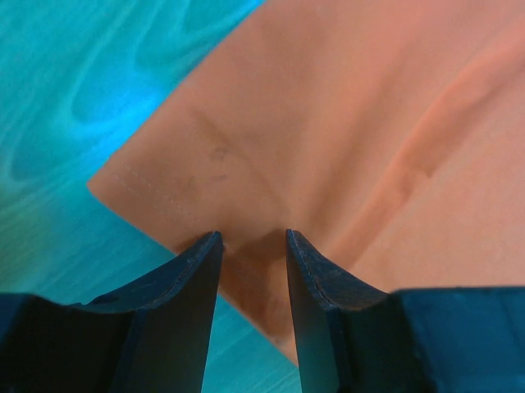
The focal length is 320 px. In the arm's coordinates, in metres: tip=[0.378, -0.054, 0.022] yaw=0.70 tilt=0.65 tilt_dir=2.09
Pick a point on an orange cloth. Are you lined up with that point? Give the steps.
Orange cloth: at (358, 124)
Going straight down, the gripper lands at: (251, 232)
Gap right in the picture ≈ 0.051 m
Gap up in the picture ≈ 0.050 m
Picture right, in the arm's axes = (cos(yaw), sin(yaw)) = (cos(0.70), sin(0.70)) = (0.765, 0.644)
Picture up, in the arm's axes = (-sin(yaw), cos(yaw)) = (-0.644, 0.765)
Move = gap right × picture right + gap up × picture up = 0.051 × (0.765, 0.644) + 0.050 × (-0.644, 0.765) = (0.007, 0.071) m
Target = tip + move = (0.378, -0.054) + (0.007, 0.071) = (0.385, 0.017) m
Length of the move = √(0.007² + 0.071²) = 0.071 m
Lined up (within 0.02 m)? 0.071 ≥ 0.02, so no
